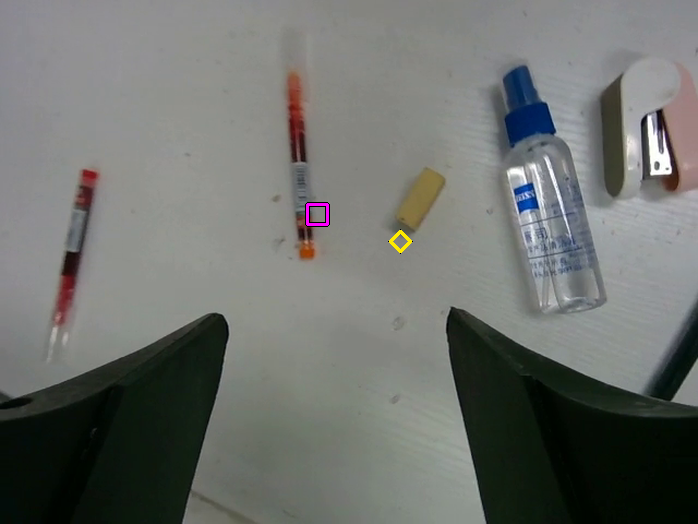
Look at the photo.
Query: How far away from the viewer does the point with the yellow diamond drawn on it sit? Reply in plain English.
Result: Its depth is about 10 inches.
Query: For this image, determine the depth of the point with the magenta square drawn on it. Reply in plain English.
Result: Maybe 10 inches.
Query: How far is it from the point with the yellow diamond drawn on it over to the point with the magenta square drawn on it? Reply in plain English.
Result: Roughly 2 inches in a straight line.
